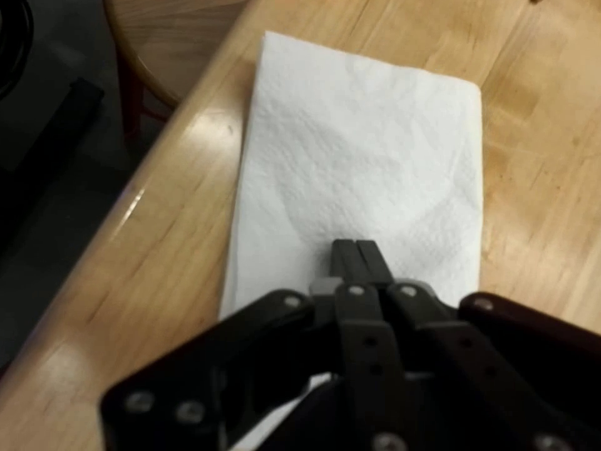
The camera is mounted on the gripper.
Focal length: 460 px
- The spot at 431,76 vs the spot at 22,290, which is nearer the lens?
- the spot at 431,76
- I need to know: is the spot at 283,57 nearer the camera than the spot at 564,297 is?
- yep
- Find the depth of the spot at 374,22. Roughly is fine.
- 186 mm
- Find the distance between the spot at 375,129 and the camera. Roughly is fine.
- 173 mm
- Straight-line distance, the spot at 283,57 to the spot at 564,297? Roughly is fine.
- 154 mm
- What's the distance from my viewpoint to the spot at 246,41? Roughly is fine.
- 172 mm
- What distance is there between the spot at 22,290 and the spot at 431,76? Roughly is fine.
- 1096 mm
